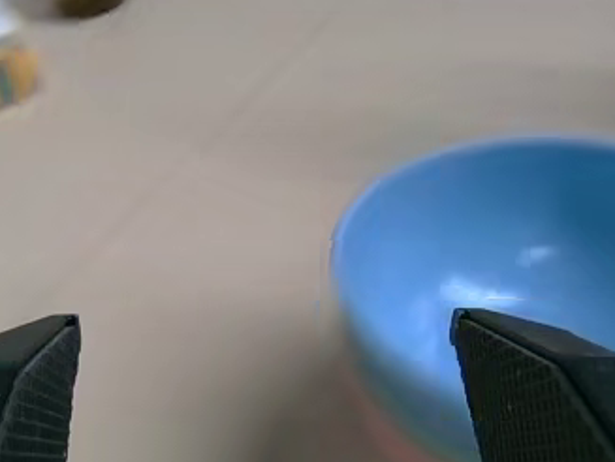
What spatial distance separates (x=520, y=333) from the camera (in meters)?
0.092

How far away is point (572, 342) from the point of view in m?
0.087

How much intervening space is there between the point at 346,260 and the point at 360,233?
0.046ft

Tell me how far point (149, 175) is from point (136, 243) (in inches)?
2.76

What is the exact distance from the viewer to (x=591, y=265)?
265mm

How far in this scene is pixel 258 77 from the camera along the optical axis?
542 millimetres

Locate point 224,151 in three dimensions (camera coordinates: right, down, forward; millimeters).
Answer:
(-52, -49, 465)

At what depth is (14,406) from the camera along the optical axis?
69 mm

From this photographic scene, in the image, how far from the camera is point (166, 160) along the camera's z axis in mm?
466

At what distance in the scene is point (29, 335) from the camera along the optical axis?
0.088 meters

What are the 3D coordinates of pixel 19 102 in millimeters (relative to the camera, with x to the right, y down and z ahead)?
(-225, -102, 569)

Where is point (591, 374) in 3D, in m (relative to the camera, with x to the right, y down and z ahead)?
(0.028, 0.014, 0.078)

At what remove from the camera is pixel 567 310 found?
10.37 inches

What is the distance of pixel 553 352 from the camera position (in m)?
0.082
